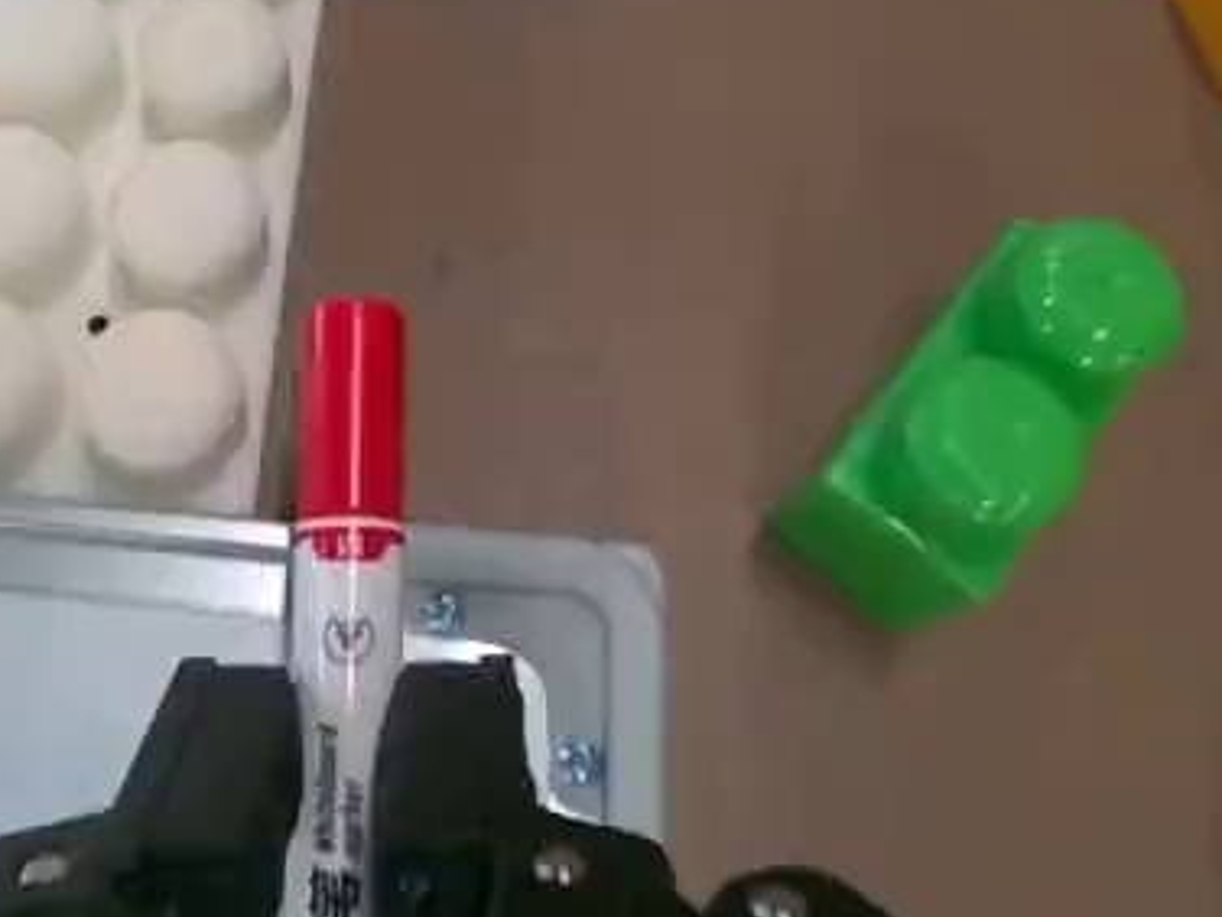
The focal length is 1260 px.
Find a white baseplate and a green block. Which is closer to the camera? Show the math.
White baseplate: pixel (60, 466), depth ≈ 20.4 cm
Green block: pixel (960, 463), depth ≈ 18.2 cm
Compare the depths: 18.2 < 20.4
Answer: green block
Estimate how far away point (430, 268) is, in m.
0.249
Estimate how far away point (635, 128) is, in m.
0.263
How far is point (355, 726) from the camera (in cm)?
13.3
